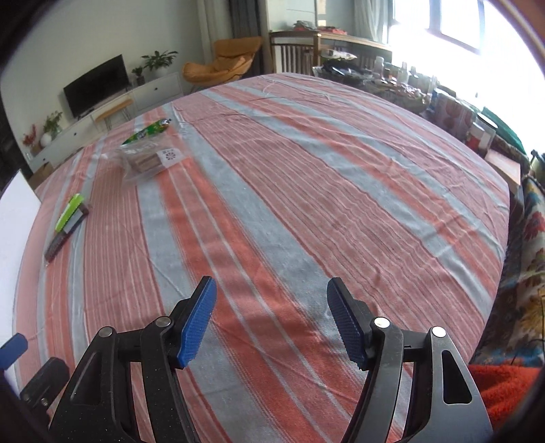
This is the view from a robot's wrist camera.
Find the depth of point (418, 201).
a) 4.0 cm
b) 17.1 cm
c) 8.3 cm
b
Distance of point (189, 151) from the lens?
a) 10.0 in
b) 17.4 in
a
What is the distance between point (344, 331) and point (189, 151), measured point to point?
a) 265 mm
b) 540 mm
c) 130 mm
a
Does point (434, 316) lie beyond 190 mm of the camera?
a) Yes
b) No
b
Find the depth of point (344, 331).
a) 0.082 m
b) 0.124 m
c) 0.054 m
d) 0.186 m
a
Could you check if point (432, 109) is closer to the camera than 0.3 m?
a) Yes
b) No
b
